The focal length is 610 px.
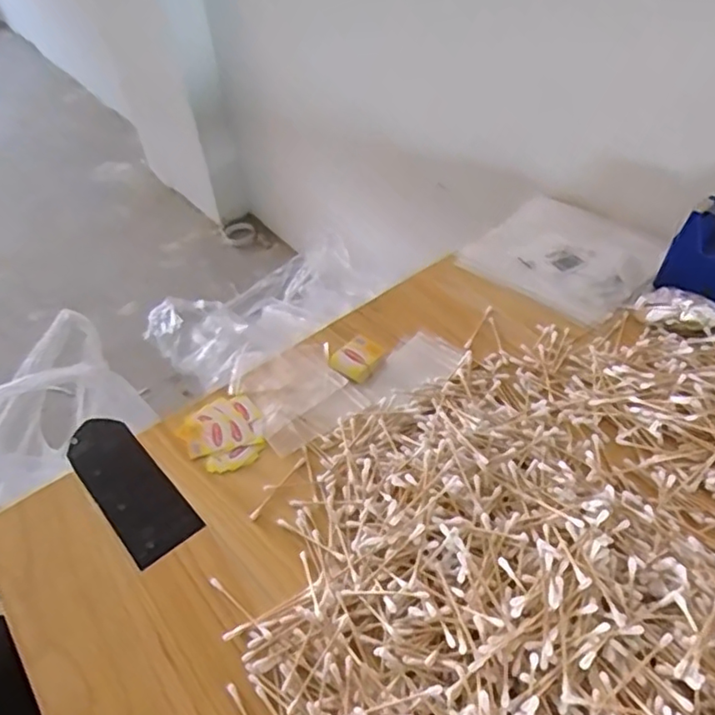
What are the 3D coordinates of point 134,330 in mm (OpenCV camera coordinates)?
(-475, -58, 1298)

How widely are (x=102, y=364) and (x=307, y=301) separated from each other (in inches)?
23.52

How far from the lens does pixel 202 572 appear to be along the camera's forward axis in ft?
1.619

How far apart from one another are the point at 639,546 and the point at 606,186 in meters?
0.492

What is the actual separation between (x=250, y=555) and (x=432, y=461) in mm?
170

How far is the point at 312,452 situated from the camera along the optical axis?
22.31 inches

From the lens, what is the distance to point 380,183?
1.580 meters

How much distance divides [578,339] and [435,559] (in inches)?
12.45

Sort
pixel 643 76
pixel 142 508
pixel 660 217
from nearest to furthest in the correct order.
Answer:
pixel 142 508, pixel 660 217, pixel 643 76

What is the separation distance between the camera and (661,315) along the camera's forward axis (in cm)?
61.9

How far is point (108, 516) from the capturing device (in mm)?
544

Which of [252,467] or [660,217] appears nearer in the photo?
[252,467]

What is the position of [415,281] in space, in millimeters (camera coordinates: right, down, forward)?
(70, -92, 735)

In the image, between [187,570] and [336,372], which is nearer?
[187,570]

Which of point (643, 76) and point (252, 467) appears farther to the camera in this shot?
point (643, 76)

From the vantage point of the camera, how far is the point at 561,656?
38.9 centimetres

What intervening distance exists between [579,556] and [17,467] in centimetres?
67.3

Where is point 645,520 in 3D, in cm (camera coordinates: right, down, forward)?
(21.4, 12.1, 45.4)

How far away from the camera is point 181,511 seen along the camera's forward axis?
0.530 m

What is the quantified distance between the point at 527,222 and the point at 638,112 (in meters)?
0.980

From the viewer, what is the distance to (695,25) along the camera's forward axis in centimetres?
145.7

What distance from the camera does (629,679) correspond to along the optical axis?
373 millimetres

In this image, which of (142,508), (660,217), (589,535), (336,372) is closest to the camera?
(589,535)
